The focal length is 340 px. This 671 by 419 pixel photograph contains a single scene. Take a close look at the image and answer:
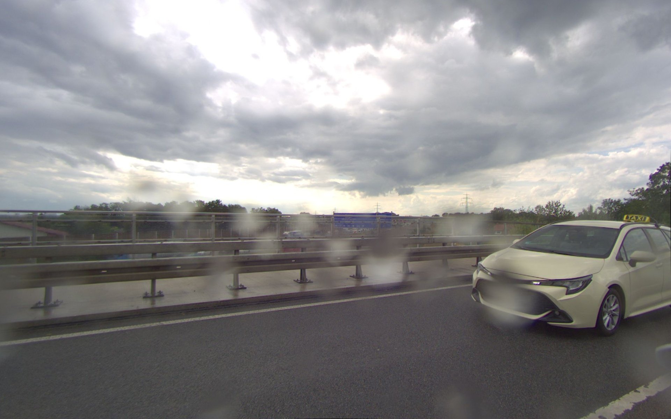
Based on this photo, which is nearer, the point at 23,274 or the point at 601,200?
the point at 23,274

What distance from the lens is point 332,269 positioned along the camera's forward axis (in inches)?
307

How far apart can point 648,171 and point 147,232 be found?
8173cm

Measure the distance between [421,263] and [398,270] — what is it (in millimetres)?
1425

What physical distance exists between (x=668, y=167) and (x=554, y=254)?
78.1m

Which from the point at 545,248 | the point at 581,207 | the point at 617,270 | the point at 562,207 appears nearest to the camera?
the point at 617,270

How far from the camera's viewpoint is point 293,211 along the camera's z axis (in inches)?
403

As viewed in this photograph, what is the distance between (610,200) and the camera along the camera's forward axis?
63.6 m

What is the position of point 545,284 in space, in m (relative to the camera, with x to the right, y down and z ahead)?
(3.13, 1.05, 5.21)

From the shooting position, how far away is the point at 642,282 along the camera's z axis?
16.1 feet

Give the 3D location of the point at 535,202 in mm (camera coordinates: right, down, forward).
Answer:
(41736, -1889, 72576)

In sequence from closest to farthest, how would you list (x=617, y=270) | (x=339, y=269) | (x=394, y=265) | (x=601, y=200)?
(x=617, y=270)
(x=339, y=269)
(x=394, y=265)
(x=601, y=200)

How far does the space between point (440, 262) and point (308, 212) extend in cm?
408

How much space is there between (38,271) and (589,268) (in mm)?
7645

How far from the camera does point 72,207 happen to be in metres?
7.62

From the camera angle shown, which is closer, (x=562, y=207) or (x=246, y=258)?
(x=246, y=258)

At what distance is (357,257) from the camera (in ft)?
23.6

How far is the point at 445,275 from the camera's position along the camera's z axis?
25.7 ft

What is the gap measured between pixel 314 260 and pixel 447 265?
394 cm

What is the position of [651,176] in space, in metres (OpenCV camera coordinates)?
(55.72, -6.15, 61.17)

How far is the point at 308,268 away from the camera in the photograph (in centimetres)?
789

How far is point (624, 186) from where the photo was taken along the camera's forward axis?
7273 centimetres

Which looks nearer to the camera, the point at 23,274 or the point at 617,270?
the point at 23,274
